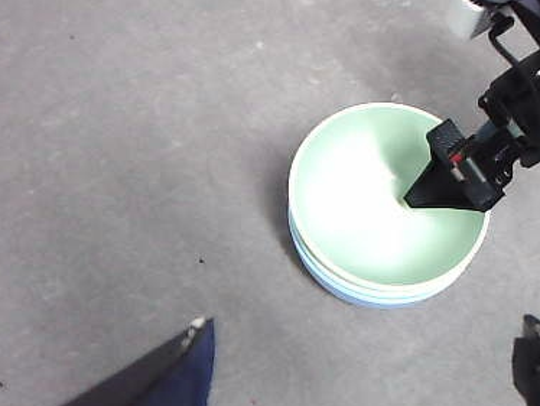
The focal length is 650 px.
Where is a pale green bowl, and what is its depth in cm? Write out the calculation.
Position in the image: (361, 159)
Opposite edges: (336, 115), (428, 293)
Size in pixels = √((428 - 336)² + (293 - 115)²) = 200 px
Actual size ≈ 14.6 cm
Depth = focal length · actual size / size in pixels = 650 · 14.6 / 200 = 47.5 cm
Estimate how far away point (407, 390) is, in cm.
45.8
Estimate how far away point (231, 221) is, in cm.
50.1
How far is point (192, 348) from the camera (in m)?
0.11
